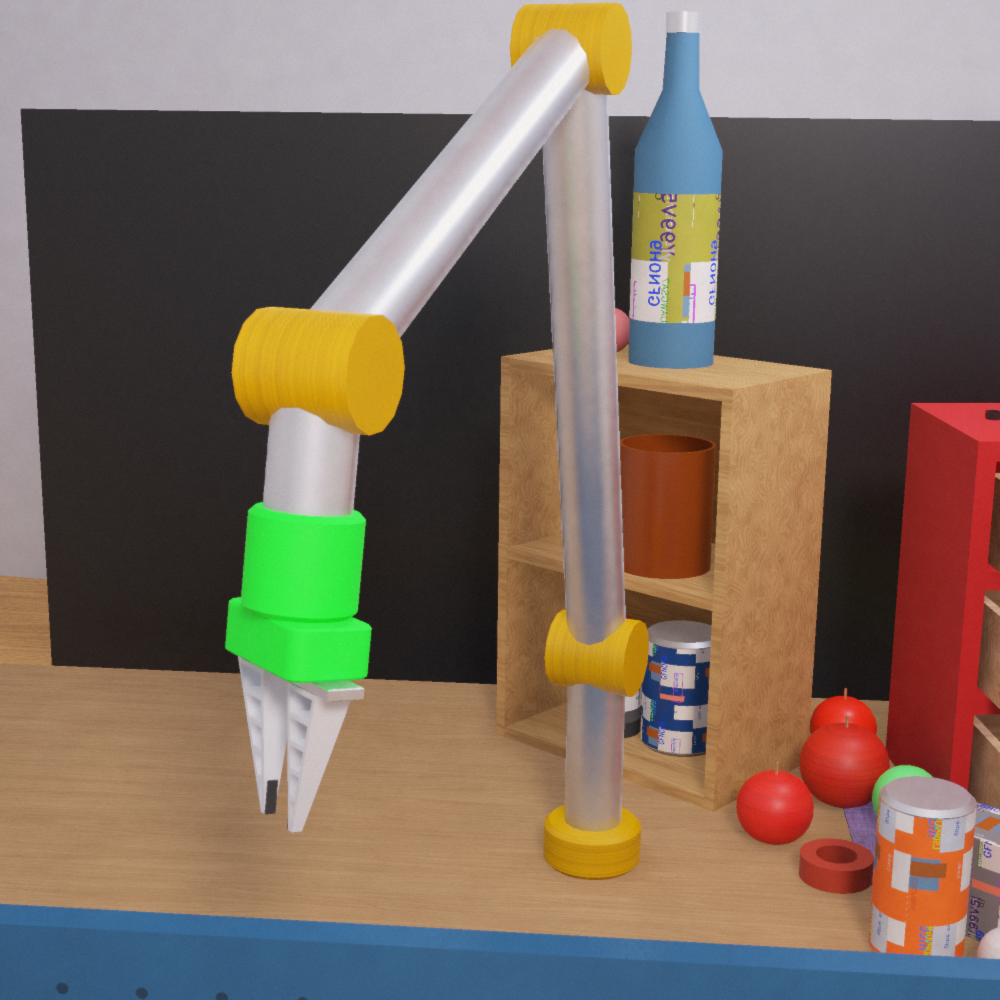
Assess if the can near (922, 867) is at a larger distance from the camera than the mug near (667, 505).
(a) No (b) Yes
(a) No
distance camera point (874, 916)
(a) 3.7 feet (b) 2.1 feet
(a) 3.7 feet
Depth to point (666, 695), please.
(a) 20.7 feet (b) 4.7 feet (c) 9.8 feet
(b) 4.7 feet
